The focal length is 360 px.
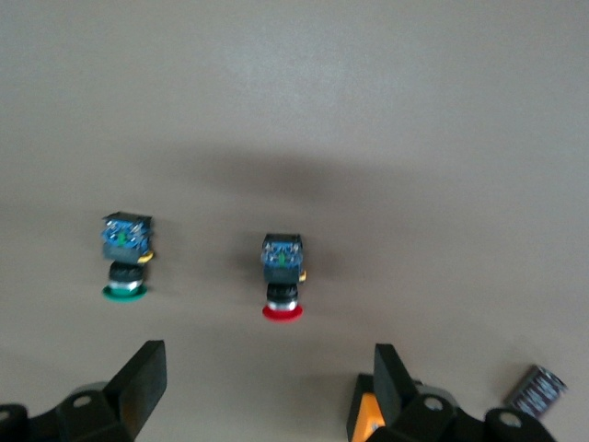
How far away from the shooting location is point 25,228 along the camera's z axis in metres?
0.333

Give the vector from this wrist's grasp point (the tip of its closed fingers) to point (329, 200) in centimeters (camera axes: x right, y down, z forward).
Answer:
(4.0, -8.0, 16.1)

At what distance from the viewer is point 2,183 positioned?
0.321 metres

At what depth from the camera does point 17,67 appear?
0.964 feet

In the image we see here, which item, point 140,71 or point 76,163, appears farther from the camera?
point 76,163

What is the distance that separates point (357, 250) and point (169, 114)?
0.682ft

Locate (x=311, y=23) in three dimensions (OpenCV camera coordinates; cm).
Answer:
(1.2, -16.0, 28.4)

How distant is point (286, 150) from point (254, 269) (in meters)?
0.117

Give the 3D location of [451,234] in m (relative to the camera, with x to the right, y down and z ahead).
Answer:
(0.145, 0.011, 0.334)

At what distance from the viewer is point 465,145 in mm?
310

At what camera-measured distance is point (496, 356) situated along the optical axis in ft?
1.218

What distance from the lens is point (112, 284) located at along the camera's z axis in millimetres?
318

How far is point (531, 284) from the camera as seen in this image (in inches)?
13.69

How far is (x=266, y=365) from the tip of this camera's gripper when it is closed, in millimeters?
231

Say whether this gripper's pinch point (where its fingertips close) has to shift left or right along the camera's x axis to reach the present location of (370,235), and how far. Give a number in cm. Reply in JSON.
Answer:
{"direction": "right", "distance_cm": 8.0}

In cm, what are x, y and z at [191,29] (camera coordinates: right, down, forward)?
(-8.5, -15.6, 28.6)

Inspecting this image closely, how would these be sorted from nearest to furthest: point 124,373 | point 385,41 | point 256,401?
point 124,373, point 385,41, point 256,401

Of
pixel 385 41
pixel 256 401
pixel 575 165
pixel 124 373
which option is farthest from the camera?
pixel 256 401

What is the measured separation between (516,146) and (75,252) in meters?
0.418

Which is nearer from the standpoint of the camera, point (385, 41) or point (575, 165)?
point (385, 41)

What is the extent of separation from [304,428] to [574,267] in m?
0.328

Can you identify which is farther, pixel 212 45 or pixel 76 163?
pixel 76 163

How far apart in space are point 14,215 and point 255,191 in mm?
227

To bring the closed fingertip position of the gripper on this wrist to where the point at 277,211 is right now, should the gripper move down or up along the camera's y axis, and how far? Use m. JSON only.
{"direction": "up", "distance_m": 0.070}

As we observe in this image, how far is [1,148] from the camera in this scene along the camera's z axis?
312 mm

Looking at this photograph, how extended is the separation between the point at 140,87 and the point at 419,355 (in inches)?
14.60

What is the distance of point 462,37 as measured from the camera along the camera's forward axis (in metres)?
0.286
